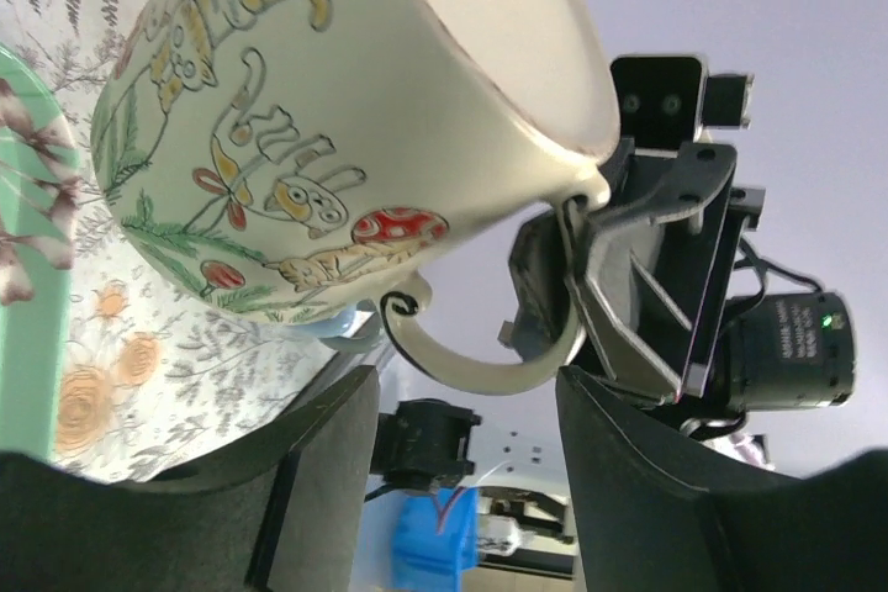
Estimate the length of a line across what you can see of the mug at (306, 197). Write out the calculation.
Actual span: about 12.4 cm
Opposite edges: (106, 197), (608, 197)
Span in pixels = 608 - 106 = 502 px
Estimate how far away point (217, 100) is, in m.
0.102
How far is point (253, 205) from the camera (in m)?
0.113
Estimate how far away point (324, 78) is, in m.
0.092
